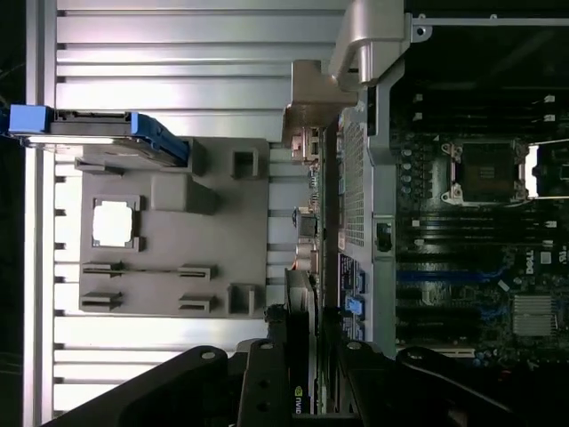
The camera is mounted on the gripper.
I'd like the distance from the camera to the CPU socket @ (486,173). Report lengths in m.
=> around 0.39 metres
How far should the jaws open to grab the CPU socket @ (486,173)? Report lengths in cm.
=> around 8 centimetres
